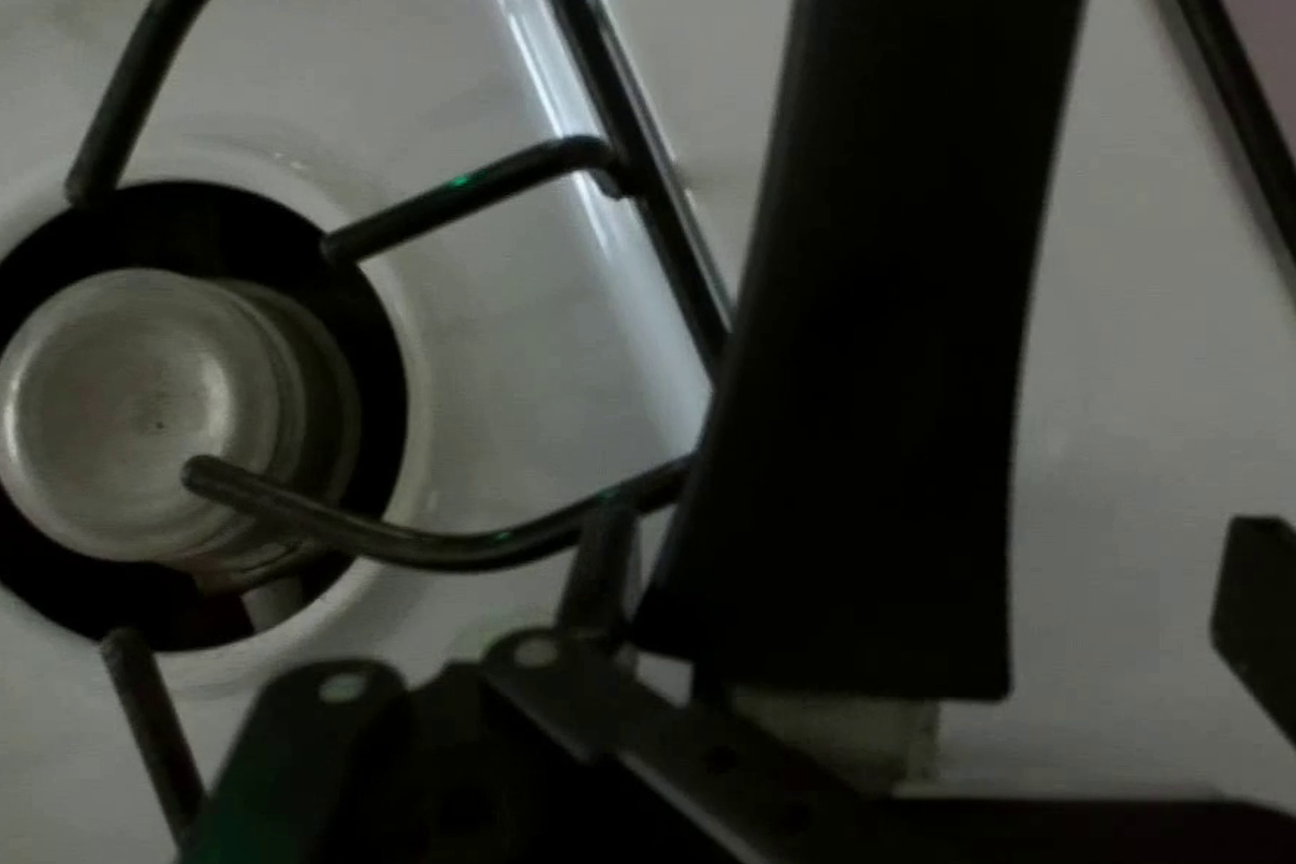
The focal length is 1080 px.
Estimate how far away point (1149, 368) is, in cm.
20.7
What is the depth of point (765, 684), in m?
0.136
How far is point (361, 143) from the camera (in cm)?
23.4
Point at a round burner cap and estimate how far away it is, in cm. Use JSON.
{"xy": [135, 387], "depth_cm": 22.1}
